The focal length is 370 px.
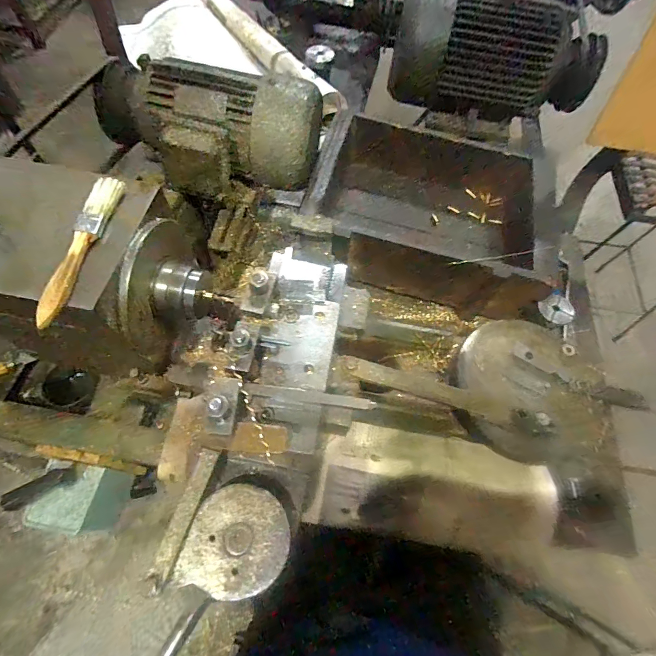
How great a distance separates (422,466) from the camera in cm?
51.4

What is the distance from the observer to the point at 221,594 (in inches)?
13.06

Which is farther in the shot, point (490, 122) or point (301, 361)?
point (490, 122)

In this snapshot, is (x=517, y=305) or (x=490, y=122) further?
(x=490, y=122)

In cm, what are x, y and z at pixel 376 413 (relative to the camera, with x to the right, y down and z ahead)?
(6.4, 11.3, 48.9)

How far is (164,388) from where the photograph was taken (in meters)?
0.468

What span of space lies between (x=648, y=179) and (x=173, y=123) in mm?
1266

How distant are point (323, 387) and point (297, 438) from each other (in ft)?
0.195

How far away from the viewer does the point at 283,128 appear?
0.548 meters

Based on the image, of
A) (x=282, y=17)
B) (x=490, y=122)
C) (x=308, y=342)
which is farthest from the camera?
(x=282, y=17)

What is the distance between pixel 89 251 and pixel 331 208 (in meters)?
0.469

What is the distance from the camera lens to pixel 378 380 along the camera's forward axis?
0.454 metres

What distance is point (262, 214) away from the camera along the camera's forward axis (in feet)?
2.542

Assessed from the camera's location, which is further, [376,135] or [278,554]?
[376,135]

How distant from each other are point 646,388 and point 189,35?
208.3cm

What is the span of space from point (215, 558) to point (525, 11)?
0.907 m

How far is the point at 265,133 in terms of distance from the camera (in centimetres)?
54.7

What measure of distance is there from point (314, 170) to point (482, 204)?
0.371 m

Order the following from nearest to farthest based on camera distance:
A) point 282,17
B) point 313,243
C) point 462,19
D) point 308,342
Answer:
point 308,342
point 313,243
point 462,19
point 282,17

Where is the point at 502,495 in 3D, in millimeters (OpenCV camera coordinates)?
(242, 233, 511)

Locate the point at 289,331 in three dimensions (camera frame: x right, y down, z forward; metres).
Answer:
(-0.045, 0.004, 0.424)

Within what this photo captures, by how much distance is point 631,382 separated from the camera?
63.78 inches

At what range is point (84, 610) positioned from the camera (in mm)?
1081
